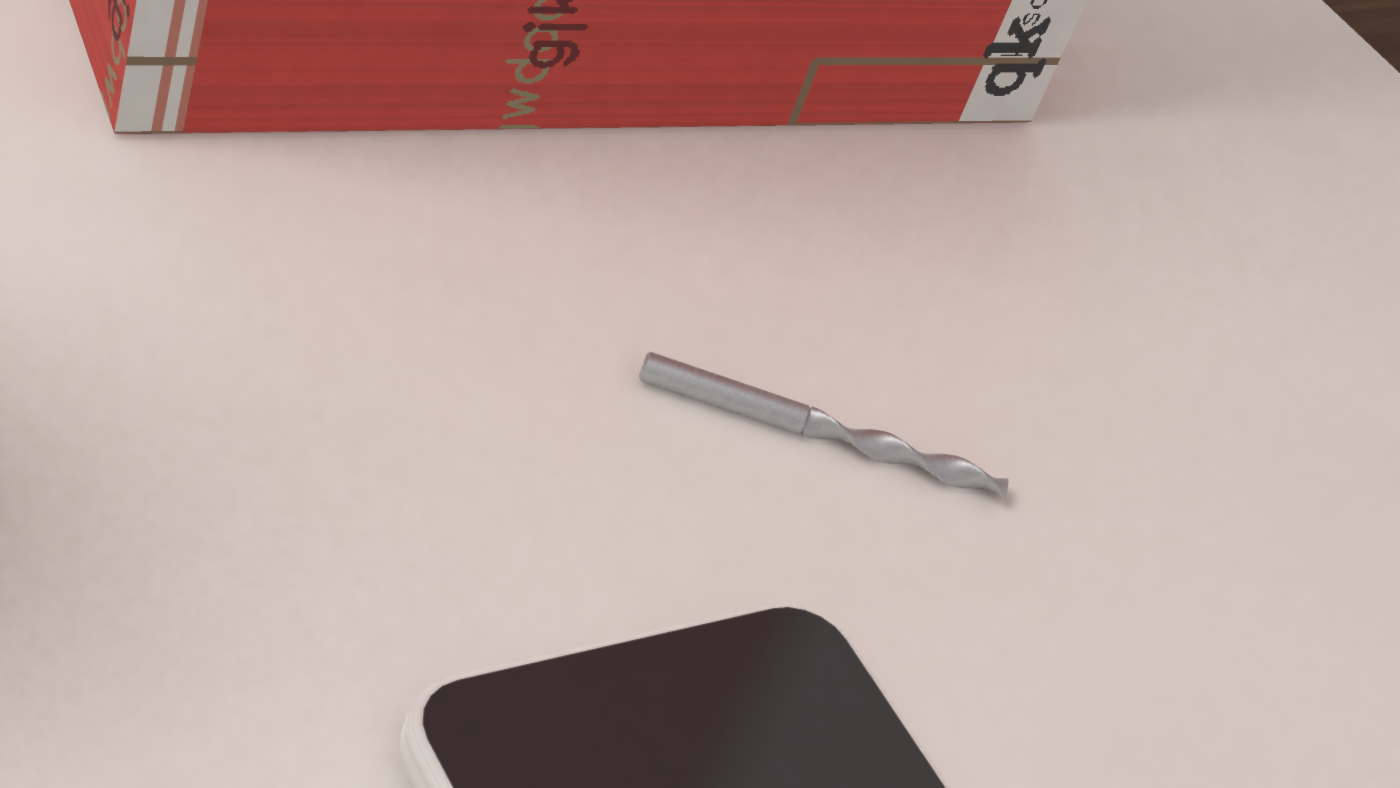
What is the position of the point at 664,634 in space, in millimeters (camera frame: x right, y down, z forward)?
(-5, 37, 389)

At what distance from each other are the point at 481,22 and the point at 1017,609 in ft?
0.470

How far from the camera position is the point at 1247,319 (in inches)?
20.03

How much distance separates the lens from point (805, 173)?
50.2 centimetres

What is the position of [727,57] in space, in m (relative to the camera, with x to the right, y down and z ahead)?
(0.005, -0.065, 0.491)

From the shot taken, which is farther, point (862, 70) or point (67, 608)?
point (862, 70)

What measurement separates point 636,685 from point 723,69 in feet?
0.510

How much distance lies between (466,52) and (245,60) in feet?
0.136

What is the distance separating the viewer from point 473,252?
45.5 cm

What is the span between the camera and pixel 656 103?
493mm

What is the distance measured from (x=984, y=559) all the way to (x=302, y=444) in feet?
0.384

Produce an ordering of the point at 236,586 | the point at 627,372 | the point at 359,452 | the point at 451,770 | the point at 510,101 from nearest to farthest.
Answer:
the point at 451,770 → the point at 236,586 → the point at 359,452 → the point at 627,372 → the point at 510,101

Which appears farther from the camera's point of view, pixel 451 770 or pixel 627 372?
pixel 627 372

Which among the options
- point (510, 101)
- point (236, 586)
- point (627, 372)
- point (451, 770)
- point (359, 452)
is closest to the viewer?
point (451, 770)

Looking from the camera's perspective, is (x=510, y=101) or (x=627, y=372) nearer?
(x=627, y=372)

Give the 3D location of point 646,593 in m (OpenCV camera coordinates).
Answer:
(-0.009, 0.032, 0.406)

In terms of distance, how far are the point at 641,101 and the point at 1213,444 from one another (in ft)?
0.415

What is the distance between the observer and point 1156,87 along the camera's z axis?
0.563 meters

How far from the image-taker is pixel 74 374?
15.96 inches

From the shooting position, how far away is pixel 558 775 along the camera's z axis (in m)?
0.364

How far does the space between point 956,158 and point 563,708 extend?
0.190m

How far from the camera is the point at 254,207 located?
1.468 ft

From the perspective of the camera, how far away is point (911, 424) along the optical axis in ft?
1.494
